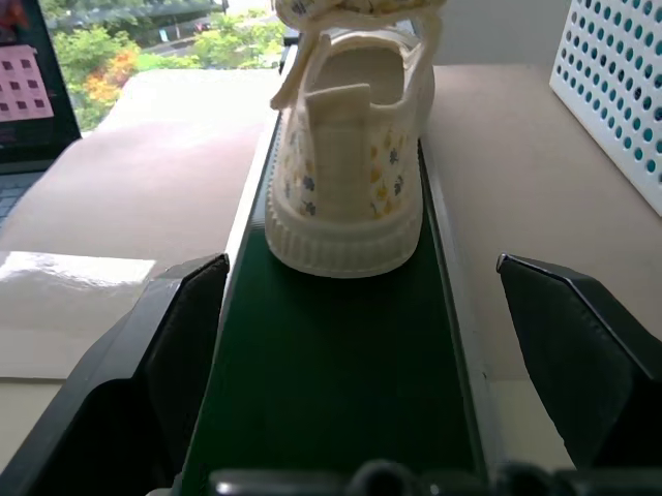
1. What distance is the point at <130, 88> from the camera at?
Roughly 0.436 meters from the viewpoint.
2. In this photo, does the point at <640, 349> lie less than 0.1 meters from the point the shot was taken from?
Yes
